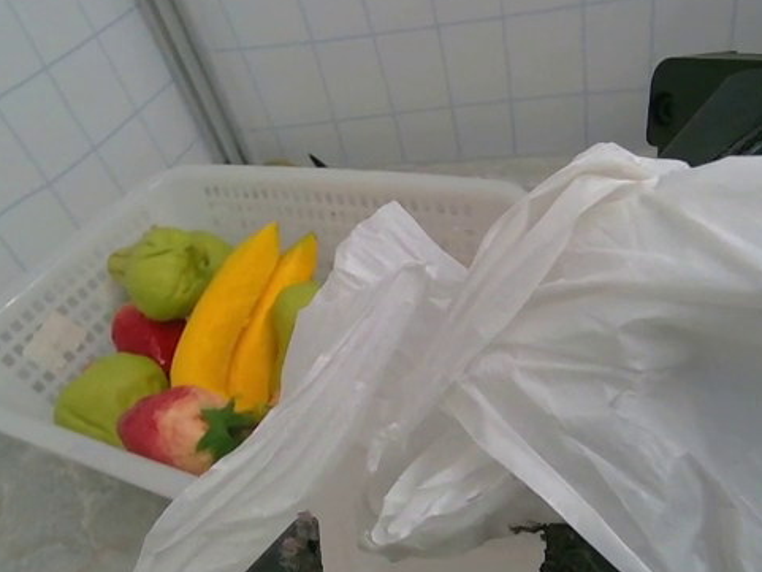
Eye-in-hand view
In a left-to-right scan of the image, is the red fruit near x=138, y=335 met before or after the midpoint? before
If air were blown at the red fruit near x=138, y=335 from the outside inward toward the photo's middle, which way would the red fruit near x=138, y=335 be pushed, left or right? right
